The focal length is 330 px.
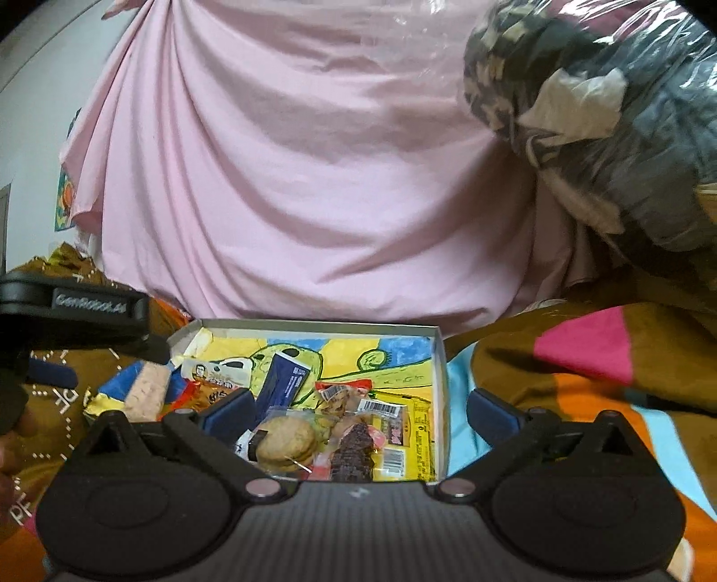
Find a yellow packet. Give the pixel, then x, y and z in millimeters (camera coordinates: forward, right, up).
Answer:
[417, 429], at (257, 45, -97)

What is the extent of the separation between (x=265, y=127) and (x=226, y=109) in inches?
3.61

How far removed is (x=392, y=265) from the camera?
45.6cm

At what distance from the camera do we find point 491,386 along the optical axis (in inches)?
10.29

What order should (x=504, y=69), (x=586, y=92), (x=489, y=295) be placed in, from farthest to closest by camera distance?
(x=489, y=295) > (x=504, y=69) > (x=586, y=92)

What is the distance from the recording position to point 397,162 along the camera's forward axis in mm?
463

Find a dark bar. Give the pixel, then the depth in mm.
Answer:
[353,451], 209 mm

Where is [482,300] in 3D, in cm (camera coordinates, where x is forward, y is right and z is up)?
(41.8, 15.9, 1.4)

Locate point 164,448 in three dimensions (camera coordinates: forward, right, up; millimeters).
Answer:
(72, -53, -37)

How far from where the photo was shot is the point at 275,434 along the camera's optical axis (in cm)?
22.6

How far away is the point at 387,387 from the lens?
1.129 feet

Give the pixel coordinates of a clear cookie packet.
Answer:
(286,440)

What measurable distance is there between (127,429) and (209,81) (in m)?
0.63

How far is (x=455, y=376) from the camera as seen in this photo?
0.31m

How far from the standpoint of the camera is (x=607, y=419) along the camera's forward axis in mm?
72

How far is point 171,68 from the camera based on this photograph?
0.46m

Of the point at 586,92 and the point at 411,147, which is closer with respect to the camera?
the point at 586,92

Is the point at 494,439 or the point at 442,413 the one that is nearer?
the point at 494,439

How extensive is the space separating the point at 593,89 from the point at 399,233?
0.31 metres

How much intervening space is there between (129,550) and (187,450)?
0.121 ft
